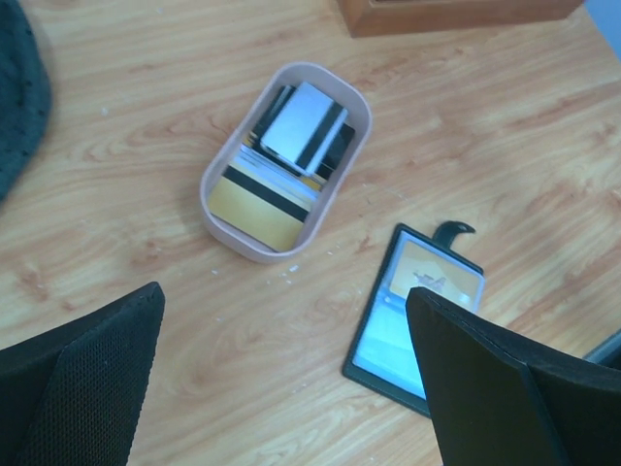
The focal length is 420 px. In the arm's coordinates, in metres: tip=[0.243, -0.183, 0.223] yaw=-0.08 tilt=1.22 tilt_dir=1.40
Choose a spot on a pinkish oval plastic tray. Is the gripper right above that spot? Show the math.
Pinkish oval plastic tray: pixel (298, 72)
Spot straight below the gripper: (222, 341)
Error right in the image ≈ 0.048 m
Error up in the image ≈ 0.248 m
Image right, in the arm's axes = (cos(yaw), sin(yaw)) = (cos(-0.08), sin(-0.08)) = (0.997, -0.080)
Image up, in the arm's axes = (-sin(yaw), cos(yaw)) = (0.080, 0.997)
Move = error right · image right + error up · image up = 0.048 · (0.997, -0.080) + 0.248 · (0.080, 0.997) = (0.068, 0.243) m
Goal = tip + move = (0.243, -0.183) + (0.068, 0.243) = (0.311, 0.060) m
Distance to move = √(0.068² + 0.243²) = 0.252 m
Lined up (within 0.02 m)? 0.252 ≥ 0.02, so no
